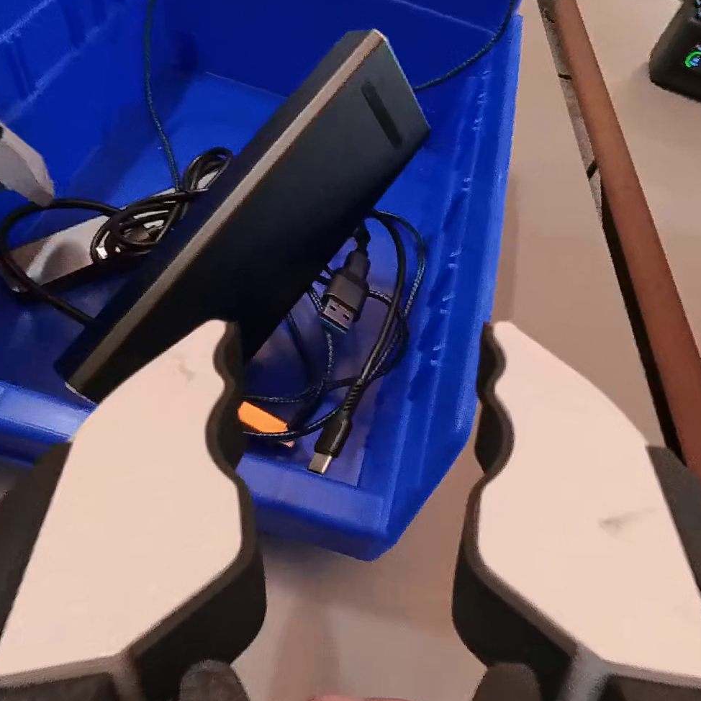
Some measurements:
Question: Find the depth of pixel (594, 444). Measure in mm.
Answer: 90mm

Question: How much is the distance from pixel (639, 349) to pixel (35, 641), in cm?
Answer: 36.1cm

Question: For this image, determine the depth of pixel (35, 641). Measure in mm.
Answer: 63mm

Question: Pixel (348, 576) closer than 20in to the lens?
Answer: yes

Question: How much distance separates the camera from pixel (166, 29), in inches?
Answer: 14.2in

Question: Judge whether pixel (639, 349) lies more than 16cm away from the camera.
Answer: yes

